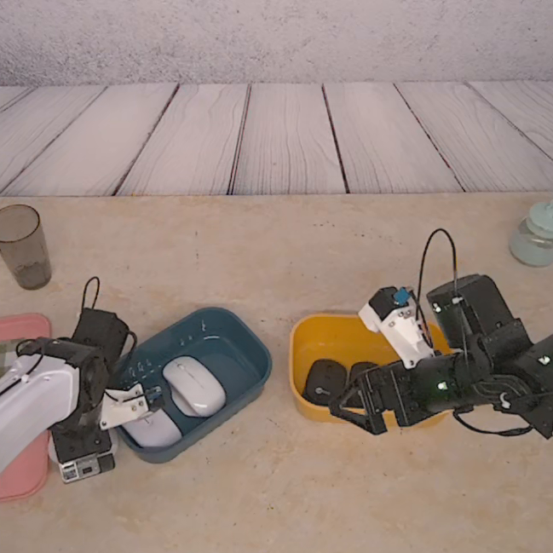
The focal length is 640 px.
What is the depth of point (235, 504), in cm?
87.2
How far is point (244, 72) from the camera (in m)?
1.075
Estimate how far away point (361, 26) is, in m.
1.010
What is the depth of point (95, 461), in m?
0.814
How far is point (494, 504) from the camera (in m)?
0.866
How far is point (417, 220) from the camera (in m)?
1.212
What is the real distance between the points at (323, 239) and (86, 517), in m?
0.618
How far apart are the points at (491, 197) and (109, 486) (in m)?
0.878
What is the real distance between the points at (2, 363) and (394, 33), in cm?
80.2
